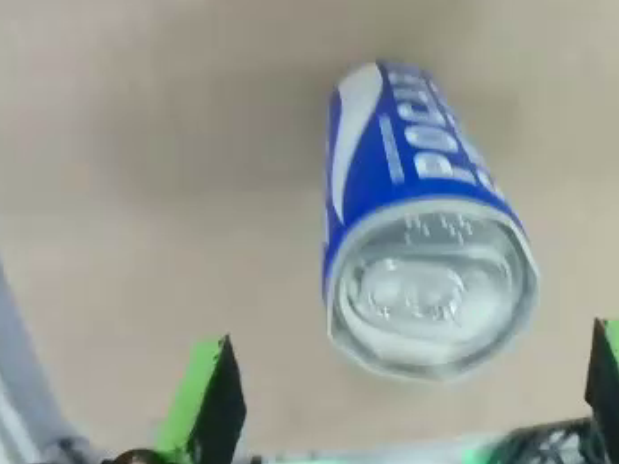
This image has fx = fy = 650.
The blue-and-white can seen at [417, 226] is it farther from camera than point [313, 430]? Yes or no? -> no
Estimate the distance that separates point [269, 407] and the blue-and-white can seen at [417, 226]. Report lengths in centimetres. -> 22.6
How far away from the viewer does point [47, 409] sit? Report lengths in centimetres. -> 159.0
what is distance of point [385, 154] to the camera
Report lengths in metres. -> 0.168
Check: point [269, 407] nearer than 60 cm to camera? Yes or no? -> yes
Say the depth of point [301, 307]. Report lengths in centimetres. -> 31.2
